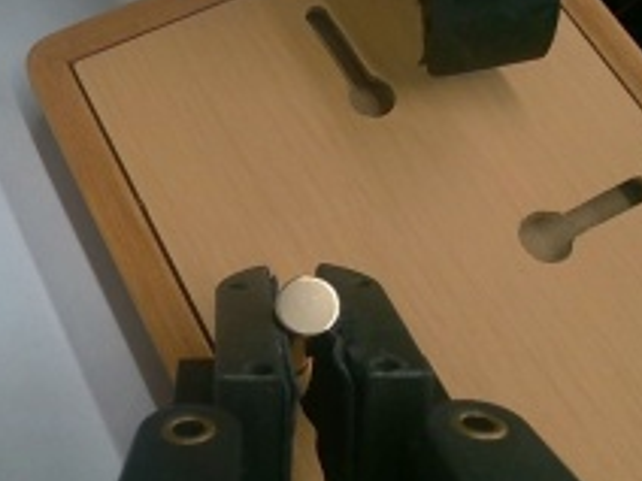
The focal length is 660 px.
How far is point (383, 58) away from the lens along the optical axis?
0.153 meters

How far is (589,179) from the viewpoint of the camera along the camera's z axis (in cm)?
15.2

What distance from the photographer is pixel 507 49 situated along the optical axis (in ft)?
0.447

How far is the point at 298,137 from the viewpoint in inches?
5.53

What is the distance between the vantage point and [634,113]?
159 millimetres

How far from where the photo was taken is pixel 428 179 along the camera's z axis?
0.477 feet

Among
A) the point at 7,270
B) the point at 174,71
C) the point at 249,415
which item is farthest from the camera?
the point at 174,71

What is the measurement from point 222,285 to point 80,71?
0.072 metres

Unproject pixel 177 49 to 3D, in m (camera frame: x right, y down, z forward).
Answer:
(-0.032, -0.042, 0.145)

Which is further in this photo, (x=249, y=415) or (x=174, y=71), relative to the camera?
(x=174, y=71)

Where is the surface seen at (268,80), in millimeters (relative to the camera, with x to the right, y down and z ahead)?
(-12, -35, 147)

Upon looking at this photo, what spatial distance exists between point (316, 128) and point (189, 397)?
7.8cm

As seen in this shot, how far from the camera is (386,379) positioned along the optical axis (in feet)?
0.237

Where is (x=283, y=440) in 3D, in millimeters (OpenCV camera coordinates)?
(-4, 22, 72)

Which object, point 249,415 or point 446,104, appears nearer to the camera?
point 249,415

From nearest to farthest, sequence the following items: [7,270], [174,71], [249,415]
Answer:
[249,415], [7,270], [174,71]

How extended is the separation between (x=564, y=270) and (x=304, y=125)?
0.062 metres

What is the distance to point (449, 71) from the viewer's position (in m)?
0.140

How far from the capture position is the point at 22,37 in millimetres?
156

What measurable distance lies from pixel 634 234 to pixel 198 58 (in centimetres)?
10.1

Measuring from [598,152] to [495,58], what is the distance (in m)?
0.035

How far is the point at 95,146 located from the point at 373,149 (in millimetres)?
59

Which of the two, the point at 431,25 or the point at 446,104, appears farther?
the point at 446,104
